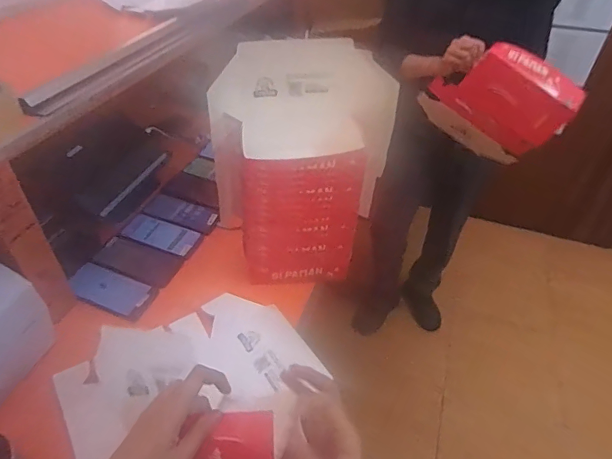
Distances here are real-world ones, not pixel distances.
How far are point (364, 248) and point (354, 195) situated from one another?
0.918 metres

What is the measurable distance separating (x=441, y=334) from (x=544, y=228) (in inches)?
34.85

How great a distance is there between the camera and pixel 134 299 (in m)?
0.751

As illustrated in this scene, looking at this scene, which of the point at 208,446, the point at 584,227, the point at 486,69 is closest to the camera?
the point at 208,446

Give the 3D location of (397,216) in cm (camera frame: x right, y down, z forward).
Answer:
(30.5, -4.5, 144.7)

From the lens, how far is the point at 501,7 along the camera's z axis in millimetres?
1120

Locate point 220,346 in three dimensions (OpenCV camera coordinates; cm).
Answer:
(-13.7, 18.6, 67.8)

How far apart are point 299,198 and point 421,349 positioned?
4.155 feet

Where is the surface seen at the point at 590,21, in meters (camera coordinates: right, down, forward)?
(1.063, -0.780, 1.621)

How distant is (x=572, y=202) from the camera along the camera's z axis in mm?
2071

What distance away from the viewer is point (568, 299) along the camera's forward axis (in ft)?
6.173

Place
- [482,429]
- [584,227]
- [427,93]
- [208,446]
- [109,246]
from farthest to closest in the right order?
[584,227]
[482,429]
[427,93]
[109,246]
[208,446]

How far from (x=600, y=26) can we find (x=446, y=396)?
150.0cm

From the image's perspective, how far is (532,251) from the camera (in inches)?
83.12

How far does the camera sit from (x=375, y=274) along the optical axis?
160.1cm

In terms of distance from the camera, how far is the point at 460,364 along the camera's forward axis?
5.505 ft

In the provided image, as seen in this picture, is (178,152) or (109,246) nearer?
(109,246)

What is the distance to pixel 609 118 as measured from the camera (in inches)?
73.43

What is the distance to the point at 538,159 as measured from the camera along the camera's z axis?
2121 mm

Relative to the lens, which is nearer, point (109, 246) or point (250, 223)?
point (250, 223)

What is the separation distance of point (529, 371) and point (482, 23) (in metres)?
1.282

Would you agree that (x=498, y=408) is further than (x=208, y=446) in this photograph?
Yes

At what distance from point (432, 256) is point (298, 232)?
1.015 meters
